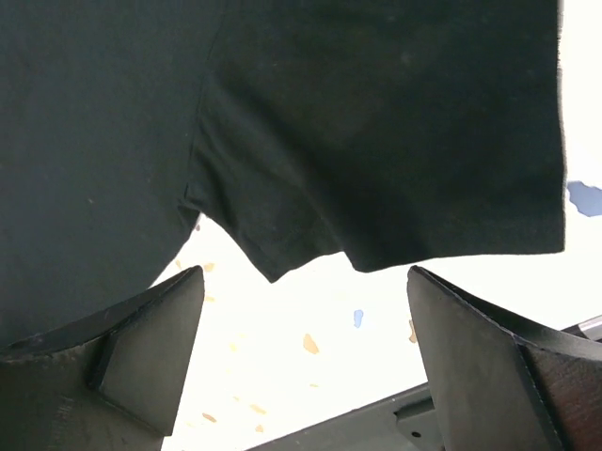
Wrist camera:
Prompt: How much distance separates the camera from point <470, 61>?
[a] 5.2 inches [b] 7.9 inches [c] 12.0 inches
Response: [a]

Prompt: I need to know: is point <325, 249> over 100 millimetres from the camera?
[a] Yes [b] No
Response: [a]

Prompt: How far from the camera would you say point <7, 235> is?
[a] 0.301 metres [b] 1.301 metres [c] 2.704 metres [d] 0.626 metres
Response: [a]

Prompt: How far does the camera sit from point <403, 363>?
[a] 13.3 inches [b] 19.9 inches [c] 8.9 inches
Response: [c]

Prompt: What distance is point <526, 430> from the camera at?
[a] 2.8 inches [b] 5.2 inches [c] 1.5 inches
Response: [a]

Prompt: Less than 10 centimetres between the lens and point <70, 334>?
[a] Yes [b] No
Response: [a]

